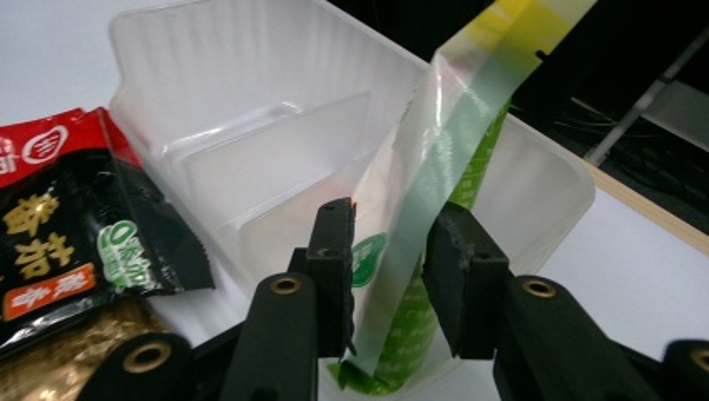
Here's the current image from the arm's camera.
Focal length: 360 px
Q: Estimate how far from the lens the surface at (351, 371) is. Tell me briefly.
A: Looks like 123 mm.
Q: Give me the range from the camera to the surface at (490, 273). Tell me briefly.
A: Roughly 70 mm.
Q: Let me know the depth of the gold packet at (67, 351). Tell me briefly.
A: 146 mm or so.
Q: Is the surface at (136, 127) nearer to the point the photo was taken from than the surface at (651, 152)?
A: Yes
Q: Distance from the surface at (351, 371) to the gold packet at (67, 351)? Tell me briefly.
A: Approximately 117 mm.
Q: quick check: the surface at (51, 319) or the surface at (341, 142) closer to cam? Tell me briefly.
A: It looks like the surface at (51, 319) is nearer.
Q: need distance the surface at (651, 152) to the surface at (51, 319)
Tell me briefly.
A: They're about 2030 mm apart.
